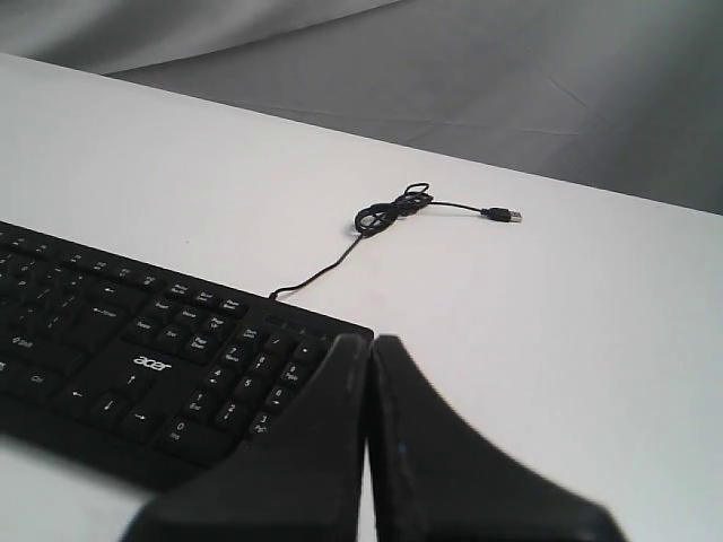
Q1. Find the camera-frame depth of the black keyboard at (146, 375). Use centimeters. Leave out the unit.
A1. 31.1

